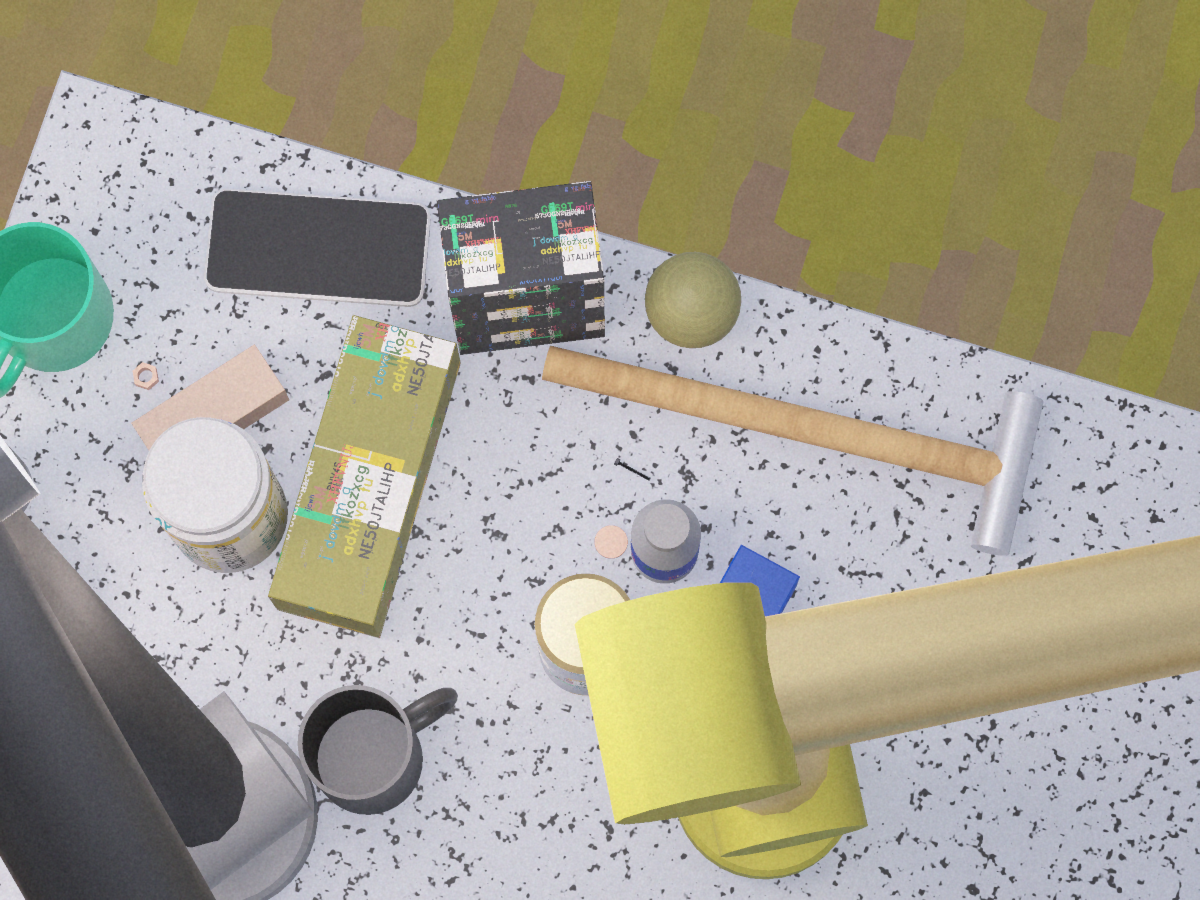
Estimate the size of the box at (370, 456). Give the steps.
Real size ~ 20.5 cm
Endpoints: (322, 622), (408, 330)
Size in pixels = sqrt((408 - 322)**2 + (622 - 330)**2) = 304 px
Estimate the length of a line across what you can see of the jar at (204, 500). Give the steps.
Real size ~ 8.1 cm
Endpoints: (160, 525), (269, 465)
Size in pixels = sqrt((269 - 160)**2 + (525 - 465)**2) = 124 px
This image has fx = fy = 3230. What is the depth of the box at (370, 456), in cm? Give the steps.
Distance from the camera = focal length * real size / size in pixels = 3230 * 20.5 / 304 = 217.8 cm
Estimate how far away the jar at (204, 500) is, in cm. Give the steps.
Distance from the camera = focal length * real size / size in pixels = 3230 * 8.1 / 124 = 211.0 cm
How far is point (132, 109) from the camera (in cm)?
228.7
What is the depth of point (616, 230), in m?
3.023
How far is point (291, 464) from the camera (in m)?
2.236
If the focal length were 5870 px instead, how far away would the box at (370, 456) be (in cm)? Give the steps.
Distance from the camera = focal length * real size / size in pixels = 5870 * 20.5 / 304 = 395.8 cm
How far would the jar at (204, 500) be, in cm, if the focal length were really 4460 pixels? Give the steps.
Distance from the camera = focal length * real size / size in pixels = 4460 * 8.1 / 124 = 291.3 cm
